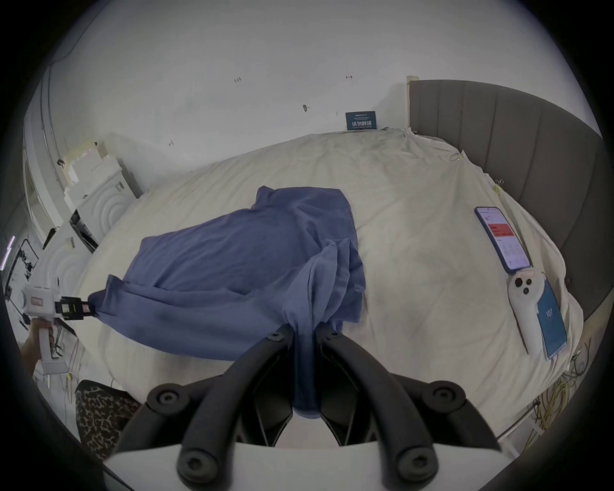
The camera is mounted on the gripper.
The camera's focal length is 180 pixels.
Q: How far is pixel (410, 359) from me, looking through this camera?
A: About 15.9 cm from the camera.
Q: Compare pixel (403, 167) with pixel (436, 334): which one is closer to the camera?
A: Going with pixel (436, 334).
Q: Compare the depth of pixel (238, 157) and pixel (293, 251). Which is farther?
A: Pixel (238, 157) lies farther out.
